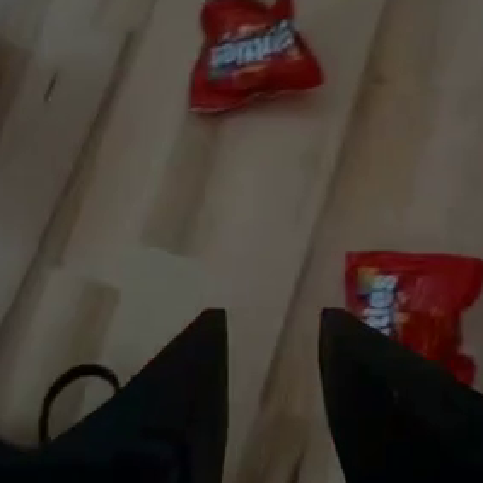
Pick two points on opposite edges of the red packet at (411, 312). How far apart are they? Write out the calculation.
Actual size ≈ 5.5 cm
Endpoints: (346, 304), (461, 319)
Apparent size = √((461 - 346)² + (319 - 304)²) = 116 px
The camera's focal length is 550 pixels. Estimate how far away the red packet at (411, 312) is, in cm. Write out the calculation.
Distance from the camera = focal length · actual size / apparent size = 550 · 5.5 / 116 = 26.1 cm
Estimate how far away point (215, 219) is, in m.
0.316
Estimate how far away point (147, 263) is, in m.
0.319
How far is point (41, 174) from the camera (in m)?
0.339
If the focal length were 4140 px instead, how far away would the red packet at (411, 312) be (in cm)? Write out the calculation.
Distance from the camera = focal length · actual size / apparent size = 4140 · 5.5 / 116 = 196.3 cm
